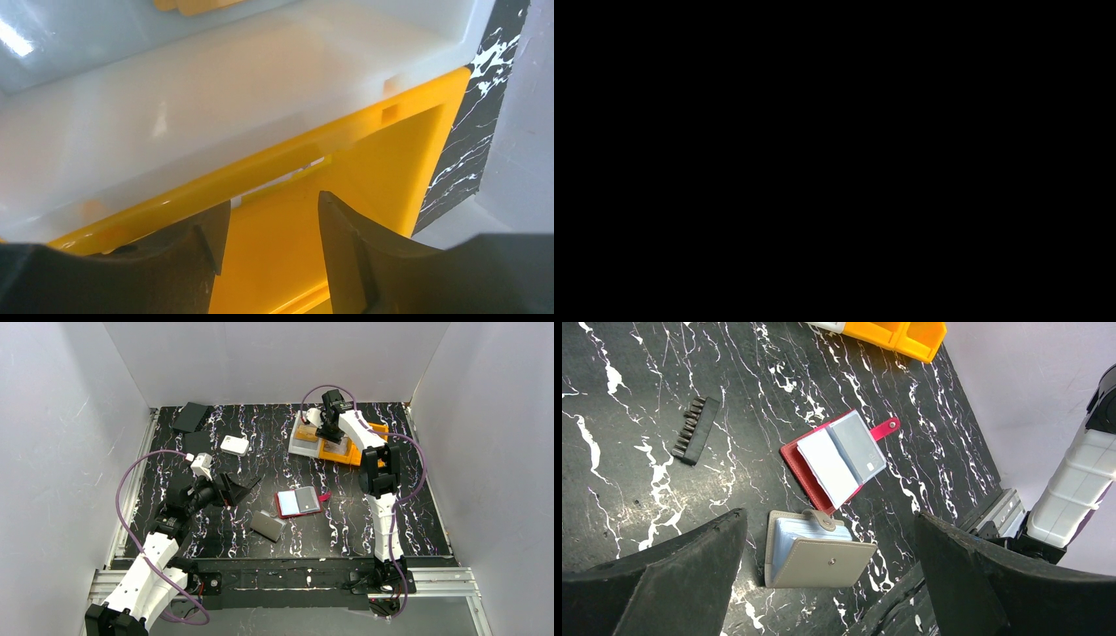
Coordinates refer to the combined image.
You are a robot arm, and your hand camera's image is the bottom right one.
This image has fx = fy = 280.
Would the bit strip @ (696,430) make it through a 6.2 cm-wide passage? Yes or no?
Yes

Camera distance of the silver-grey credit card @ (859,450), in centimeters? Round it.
About 40 cm

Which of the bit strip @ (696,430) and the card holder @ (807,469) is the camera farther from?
The card holder

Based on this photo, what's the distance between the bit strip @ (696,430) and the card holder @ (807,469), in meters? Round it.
About 0.13 m

